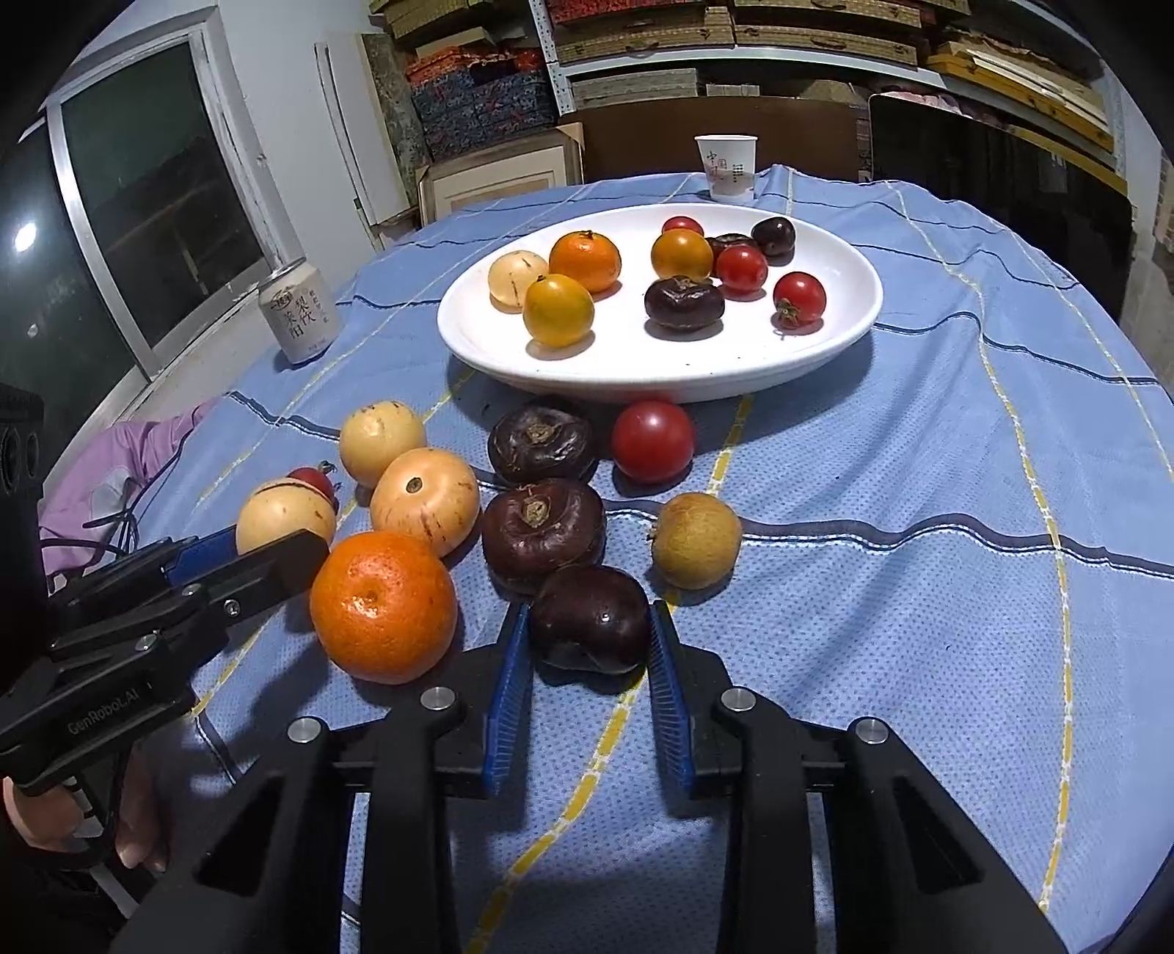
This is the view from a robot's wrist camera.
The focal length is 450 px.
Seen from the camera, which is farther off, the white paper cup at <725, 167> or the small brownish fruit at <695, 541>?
It would be the white paper cup.

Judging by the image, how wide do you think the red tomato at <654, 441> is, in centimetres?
The red tomato at <654, 441>: about 3.0 centimetres.

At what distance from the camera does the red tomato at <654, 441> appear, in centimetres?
I'd estimate 15.7 centimetres.

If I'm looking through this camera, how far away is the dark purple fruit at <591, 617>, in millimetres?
Maybe 108 millimetres.

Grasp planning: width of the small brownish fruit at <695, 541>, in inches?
Something like 1.0 inches.

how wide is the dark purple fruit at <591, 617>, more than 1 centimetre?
Yes

